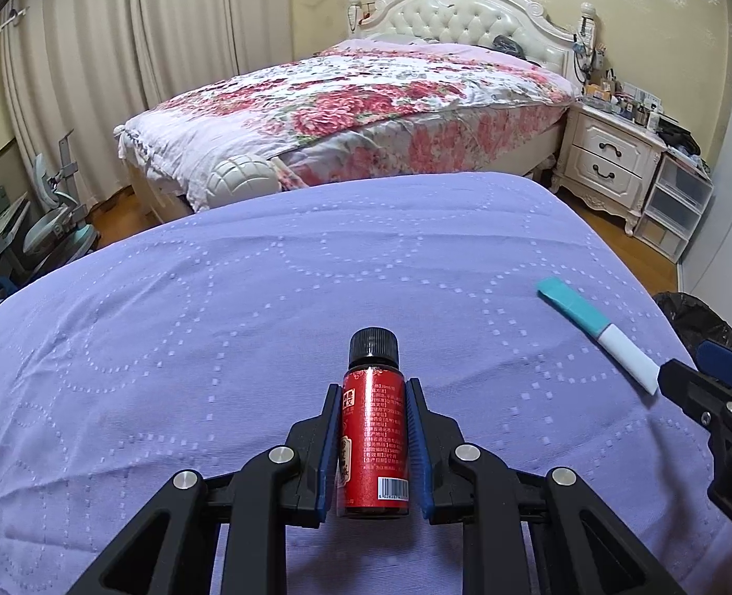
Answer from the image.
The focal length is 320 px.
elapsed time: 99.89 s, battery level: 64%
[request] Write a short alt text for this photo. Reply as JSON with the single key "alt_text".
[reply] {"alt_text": "A black gripper around a small bottle on a purple cloth, with a bedroom in the background."}
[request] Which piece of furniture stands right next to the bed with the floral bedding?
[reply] A white nightstand with drawers
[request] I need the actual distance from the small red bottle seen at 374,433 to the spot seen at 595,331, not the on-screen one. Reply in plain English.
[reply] About 13cm, straight-line.
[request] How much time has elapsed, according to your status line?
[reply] 99.89 s
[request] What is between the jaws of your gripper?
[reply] A small red bottle with a black cap
